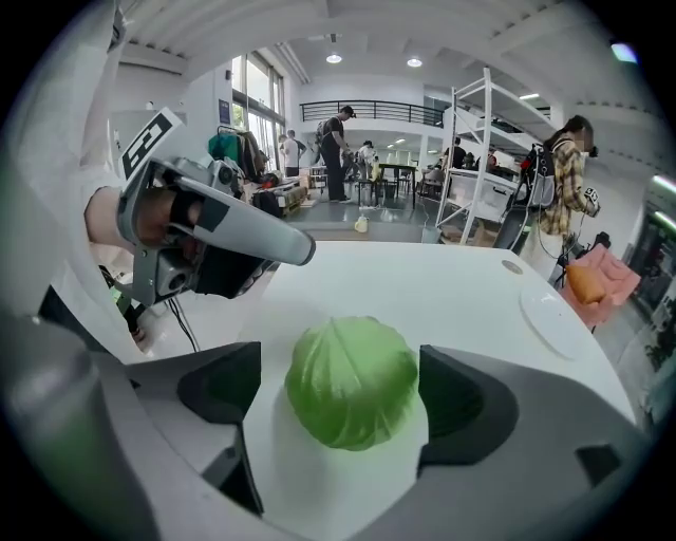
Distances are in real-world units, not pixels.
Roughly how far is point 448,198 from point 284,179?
2.633 metres

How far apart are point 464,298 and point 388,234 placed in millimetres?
1941

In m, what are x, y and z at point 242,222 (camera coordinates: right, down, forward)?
(-0.059, -0.029, 0.089)

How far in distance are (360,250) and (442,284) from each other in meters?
0.170

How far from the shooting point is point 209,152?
171.6 cm

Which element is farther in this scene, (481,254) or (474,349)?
(481,254)

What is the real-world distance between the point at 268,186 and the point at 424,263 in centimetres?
268.7

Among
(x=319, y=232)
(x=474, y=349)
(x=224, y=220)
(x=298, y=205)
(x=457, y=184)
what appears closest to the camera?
(x=224, y=220)

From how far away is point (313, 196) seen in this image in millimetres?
3552

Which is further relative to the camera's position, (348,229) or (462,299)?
(348,229)

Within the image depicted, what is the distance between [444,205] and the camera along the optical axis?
66.29 inches

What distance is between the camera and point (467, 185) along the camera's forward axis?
1.265 m

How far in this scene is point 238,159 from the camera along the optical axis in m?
1.990

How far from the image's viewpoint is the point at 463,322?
168mm

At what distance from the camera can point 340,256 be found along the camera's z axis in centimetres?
32.0

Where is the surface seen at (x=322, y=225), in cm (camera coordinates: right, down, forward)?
(-19.2, -57.9, 209.9)

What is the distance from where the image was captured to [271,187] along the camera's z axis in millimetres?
2282
